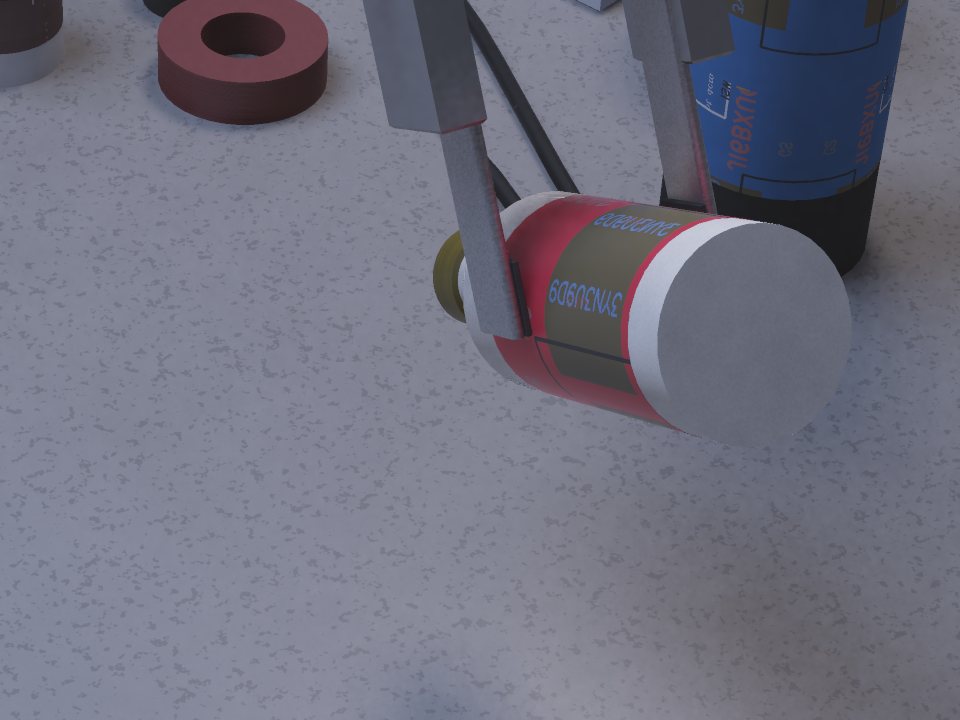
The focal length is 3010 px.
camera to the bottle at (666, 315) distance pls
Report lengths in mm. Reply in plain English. The z-distance from the camera to the bottle at (666, 315) is 739 mm.
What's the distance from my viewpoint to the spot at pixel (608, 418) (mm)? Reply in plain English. The image puts the spot at pixel (608, 418) at a depth of 1002 mm.
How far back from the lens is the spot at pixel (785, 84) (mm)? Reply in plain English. From the look of it, the spot at pixel (785, 84) is 1007 mm from the camera.
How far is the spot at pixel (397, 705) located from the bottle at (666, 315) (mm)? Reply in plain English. The spot at pixel (397, 705) and the bottle at (666, 315) are 204 mm apart.
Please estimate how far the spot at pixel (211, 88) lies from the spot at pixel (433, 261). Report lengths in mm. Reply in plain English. The vector from the spot at pixel (211, 88) to the spot at pixel (433, 261) has a length of 117 mm.
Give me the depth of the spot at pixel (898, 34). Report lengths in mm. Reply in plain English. The spot at pixel (898, 34) appears at a camera distance of 1018 mm.
